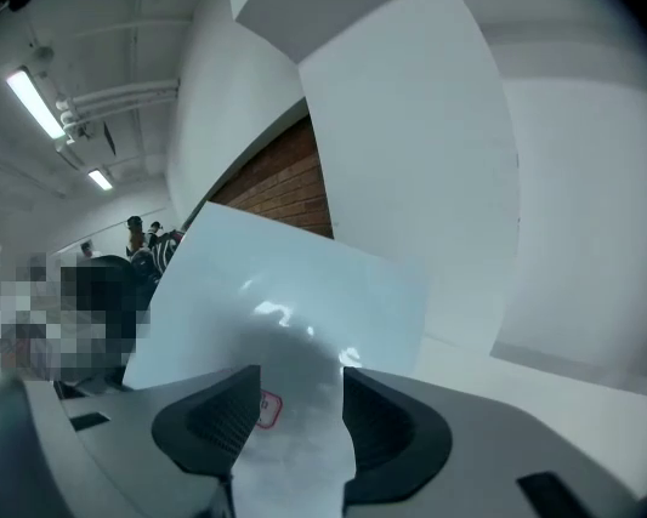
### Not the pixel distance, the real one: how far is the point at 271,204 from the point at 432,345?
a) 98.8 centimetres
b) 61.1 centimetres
a

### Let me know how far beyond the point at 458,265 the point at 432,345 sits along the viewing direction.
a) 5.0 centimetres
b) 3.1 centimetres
a

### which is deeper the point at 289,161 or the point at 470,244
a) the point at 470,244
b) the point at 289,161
b

